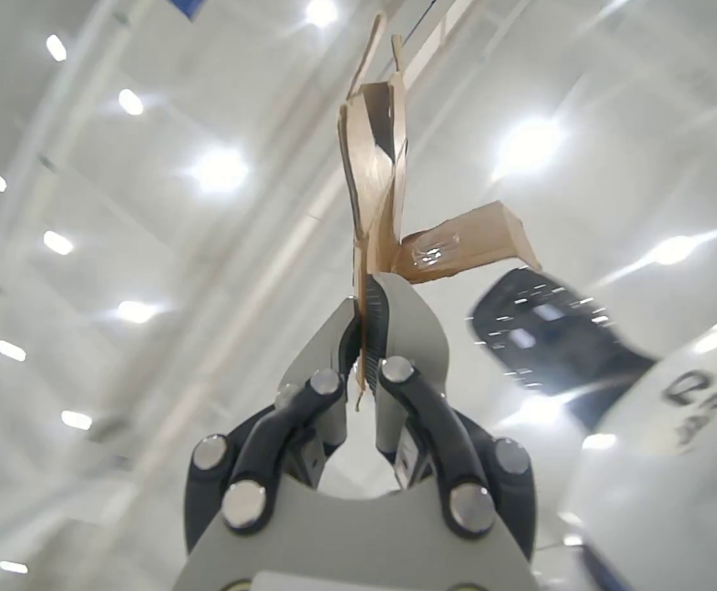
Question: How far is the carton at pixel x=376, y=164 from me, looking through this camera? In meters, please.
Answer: 0.121 m.

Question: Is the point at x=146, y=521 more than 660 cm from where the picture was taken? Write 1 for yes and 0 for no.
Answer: 0

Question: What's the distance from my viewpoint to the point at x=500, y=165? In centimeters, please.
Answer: 320.6 cm.

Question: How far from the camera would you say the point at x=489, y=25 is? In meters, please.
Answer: 3.127 m.

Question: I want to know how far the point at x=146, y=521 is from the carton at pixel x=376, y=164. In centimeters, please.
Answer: 622.9 cm.

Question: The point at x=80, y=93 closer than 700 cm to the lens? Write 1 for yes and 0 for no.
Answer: 1

